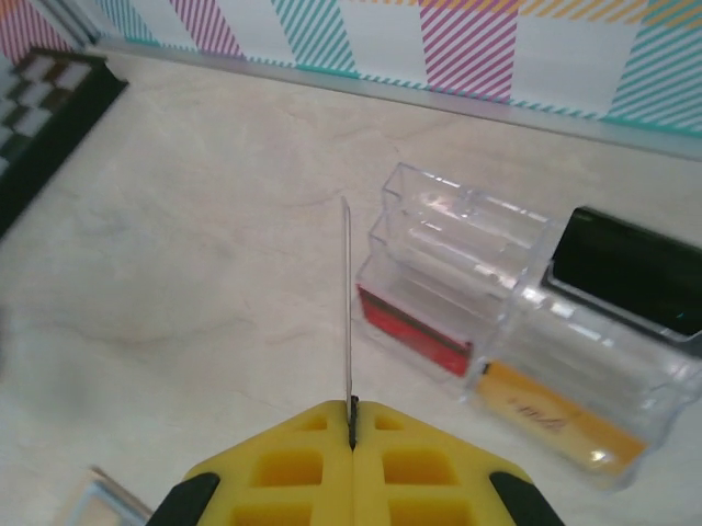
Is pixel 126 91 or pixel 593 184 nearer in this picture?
pixel 593 184

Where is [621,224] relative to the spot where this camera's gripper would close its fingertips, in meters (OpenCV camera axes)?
(0.134, -0.055, 0.118)

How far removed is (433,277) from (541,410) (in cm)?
12.9

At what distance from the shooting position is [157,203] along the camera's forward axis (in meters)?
0.472

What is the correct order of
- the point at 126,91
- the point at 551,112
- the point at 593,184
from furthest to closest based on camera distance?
1. the point at 126,91
2. the point at 551,112
3. the point at 593,184

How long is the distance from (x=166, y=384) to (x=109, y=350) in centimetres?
7.7

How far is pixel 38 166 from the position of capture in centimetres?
52.6

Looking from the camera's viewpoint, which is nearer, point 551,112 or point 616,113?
point 616,113

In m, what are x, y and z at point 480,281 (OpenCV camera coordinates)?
(0.105, 0.013, 0.335)

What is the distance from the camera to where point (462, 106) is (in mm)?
426

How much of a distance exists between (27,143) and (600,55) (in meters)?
0.615

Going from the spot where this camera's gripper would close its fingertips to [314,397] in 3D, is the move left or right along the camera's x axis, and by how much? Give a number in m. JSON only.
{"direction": "left", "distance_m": 0.026}

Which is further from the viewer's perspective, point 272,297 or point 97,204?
point 97,204

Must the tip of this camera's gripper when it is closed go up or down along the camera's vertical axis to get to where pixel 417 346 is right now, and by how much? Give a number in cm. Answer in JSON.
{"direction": "down", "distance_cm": 2.5}

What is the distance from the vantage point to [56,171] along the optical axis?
1.784 ft

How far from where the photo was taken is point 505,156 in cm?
38.1

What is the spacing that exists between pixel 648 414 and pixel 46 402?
480 mm

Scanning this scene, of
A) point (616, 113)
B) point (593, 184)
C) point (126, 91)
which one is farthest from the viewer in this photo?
point (126, 91)

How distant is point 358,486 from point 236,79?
0.558 meters

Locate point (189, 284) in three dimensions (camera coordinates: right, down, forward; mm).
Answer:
(-150, 19, 411)

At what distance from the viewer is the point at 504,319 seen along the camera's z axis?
30.0 cm

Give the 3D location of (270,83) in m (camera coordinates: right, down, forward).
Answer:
(-0.090, -0.215, 0.511)

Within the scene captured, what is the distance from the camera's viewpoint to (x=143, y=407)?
0.366m

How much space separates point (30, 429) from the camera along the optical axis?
38.6 cm

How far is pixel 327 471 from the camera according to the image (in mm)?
63

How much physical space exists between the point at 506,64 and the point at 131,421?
45.4cm

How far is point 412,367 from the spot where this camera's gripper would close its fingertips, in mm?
237
